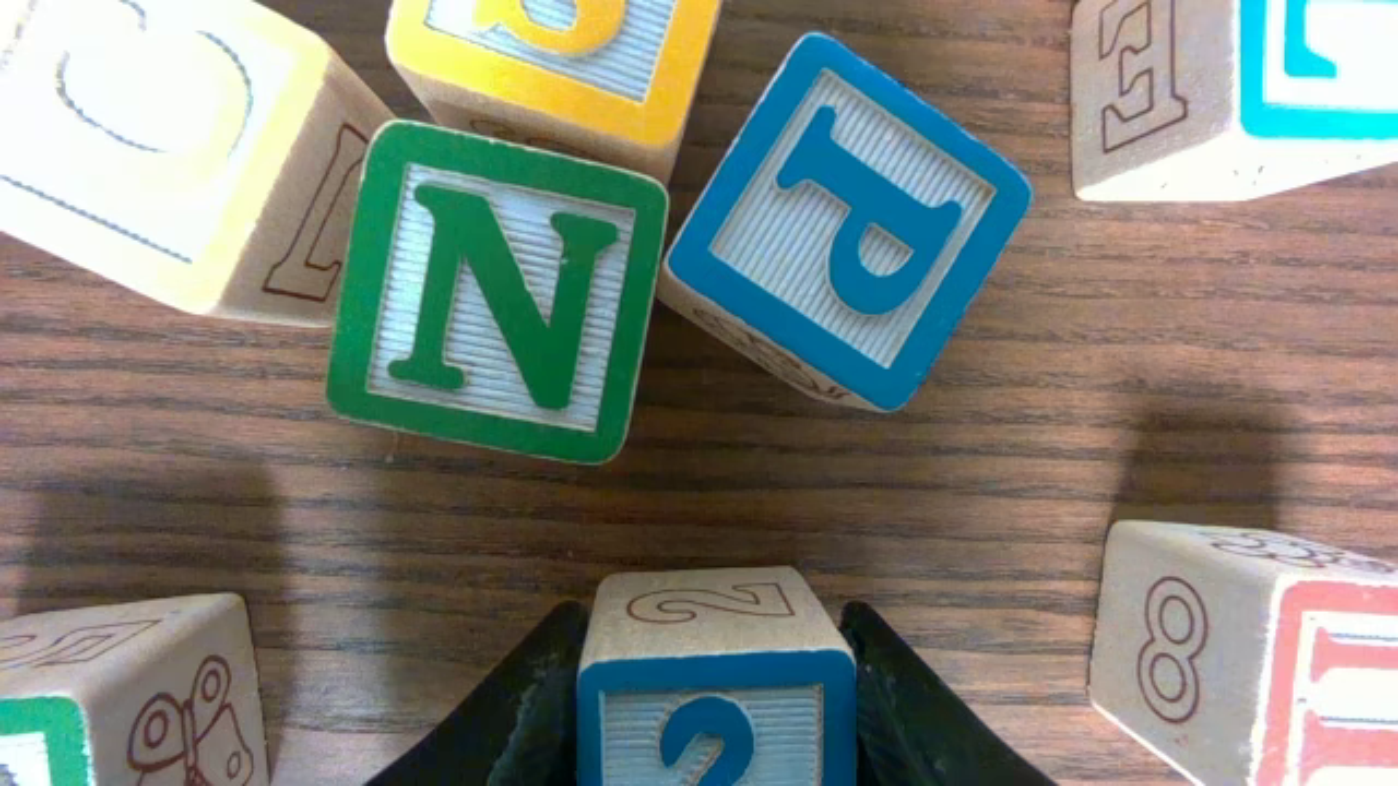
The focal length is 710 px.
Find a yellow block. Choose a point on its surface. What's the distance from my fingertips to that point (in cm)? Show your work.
Where the fingertips would meet: pixel (697, 644), depth ≈ 9.5 cm
Yellow block: pixel (560, 75), depth ≈ 7.0 cm
Ahead = object depth − fingertip depth = 7.0 − 9.5 = -2.5 cm
Right of the fingertips ≈ -1.3 cm
Down from the fingertips ≈ -6.5 cm
Straight-line distance = √(ahead² + right² + down²) = √((-2.5)² + (-1.3)² + (-6.5)²) = 7.1 cm
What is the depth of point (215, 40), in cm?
6.6
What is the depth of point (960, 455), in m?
0.11
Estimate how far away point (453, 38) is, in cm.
6.8
